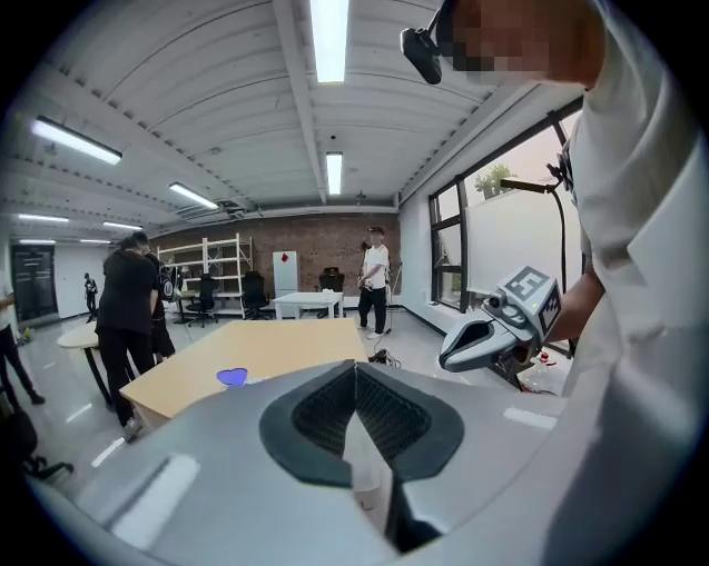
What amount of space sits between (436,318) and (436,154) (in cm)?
282.4

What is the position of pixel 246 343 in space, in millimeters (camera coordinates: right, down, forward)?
(-628, 353, 849)

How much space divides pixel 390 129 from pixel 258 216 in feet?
11.805

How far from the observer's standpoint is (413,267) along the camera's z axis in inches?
150.43

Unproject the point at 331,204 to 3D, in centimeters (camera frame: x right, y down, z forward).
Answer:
(-62.0, -211.1, 419.4)

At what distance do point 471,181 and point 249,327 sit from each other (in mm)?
3405

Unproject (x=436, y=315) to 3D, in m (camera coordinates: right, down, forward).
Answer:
(1.509, 0.595, 2.874)

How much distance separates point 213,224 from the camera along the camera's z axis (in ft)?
12.575

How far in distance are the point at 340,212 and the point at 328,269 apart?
5.914ft

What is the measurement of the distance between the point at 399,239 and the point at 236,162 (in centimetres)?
408.8

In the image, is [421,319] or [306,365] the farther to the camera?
[421,319]

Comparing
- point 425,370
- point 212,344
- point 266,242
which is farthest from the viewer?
point 266,242

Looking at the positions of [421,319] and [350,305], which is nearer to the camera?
[421,319]

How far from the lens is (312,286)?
4449 millimetres

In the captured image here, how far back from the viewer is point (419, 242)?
344.0 cm

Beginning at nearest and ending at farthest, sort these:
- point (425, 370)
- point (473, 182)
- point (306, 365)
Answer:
point (306, 365), point (425, 370), point (473, 182)

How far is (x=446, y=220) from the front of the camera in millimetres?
2822

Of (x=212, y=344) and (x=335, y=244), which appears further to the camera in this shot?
(x=335, y=244)

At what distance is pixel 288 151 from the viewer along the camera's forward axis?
2.047 meters

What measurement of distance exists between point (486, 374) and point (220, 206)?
602.3 cm

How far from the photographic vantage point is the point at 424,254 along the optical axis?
11.097ft

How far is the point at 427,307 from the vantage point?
319.8 cm

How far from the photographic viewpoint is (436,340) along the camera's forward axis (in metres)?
2.513
